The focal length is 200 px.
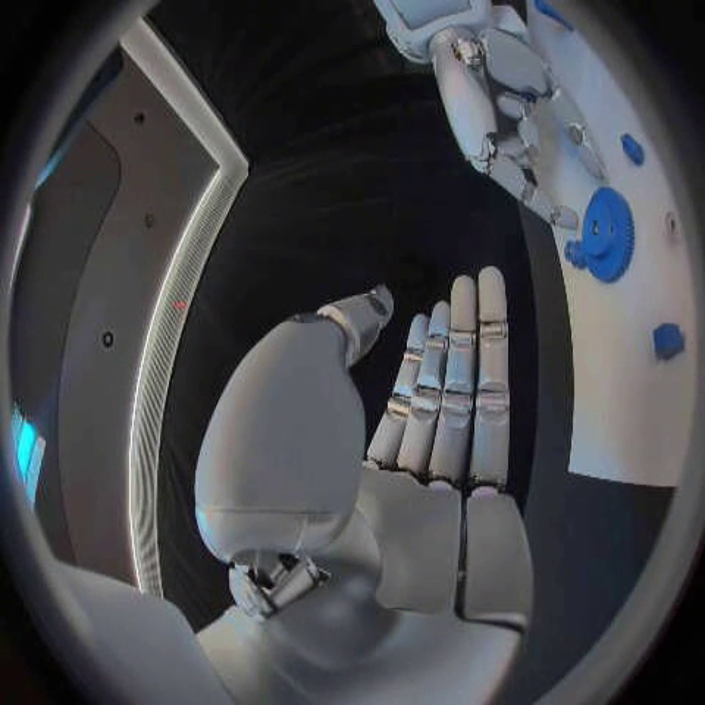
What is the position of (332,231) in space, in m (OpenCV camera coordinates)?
(-0.092, -0.393, 0.750)

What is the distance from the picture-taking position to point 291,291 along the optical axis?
0.74 metres

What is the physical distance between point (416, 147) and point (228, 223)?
1220 mm

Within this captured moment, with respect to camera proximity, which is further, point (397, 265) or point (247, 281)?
point (247, 281)

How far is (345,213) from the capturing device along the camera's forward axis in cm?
75.1

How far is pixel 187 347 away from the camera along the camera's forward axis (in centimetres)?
93.9

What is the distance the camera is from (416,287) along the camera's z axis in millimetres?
604

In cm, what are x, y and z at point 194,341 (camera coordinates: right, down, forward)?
(-91.1, -5.2, 91.9)

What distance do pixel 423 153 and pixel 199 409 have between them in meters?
1.44

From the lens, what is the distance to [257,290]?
0.81 meters

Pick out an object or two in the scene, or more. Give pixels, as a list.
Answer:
- gear (605, 231)

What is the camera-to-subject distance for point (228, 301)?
0.88m

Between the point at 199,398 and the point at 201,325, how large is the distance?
0.34 m

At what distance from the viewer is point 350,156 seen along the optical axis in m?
0.85

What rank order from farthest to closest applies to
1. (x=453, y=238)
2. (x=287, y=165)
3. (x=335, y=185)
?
(x=287, y=165) > (x=335, y=185) > (x=453, y=238)

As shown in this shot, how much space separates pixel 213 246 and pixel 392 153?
3.991ft

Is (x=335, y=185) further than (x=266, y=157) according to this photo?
No

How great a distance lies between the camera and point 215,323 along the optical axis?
0.88m
